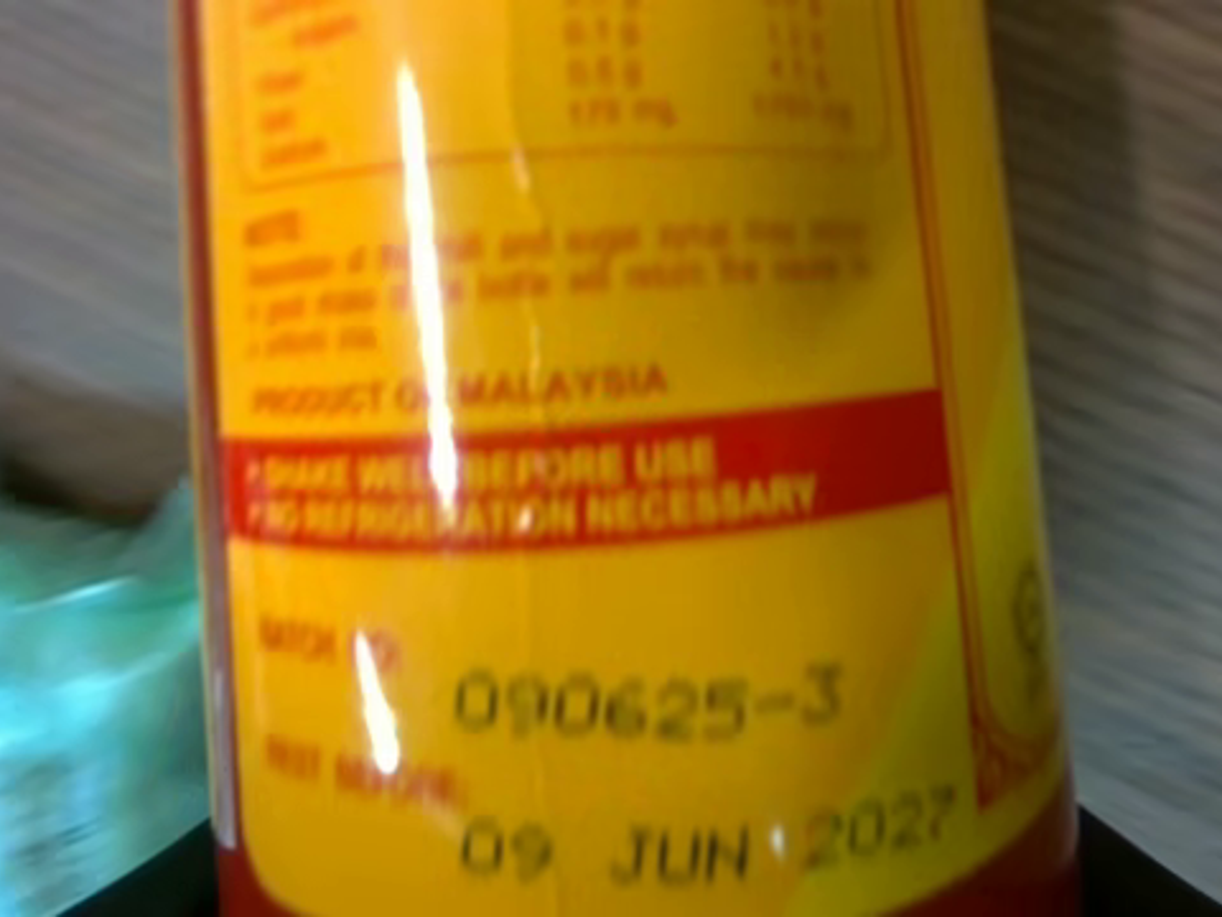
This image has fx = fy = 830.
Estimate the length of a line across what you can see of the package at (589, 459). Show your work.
Real size ≈ 6.3 cm
Edge pixels: (203, 475), (1032, 441)
Size in the image = √((1032 - 203)² + (475 - 441)²) = 830 px
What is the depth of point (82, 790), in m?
0.083
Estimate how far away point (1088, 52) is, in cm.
7.8
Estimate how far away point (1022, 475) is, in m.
0.063
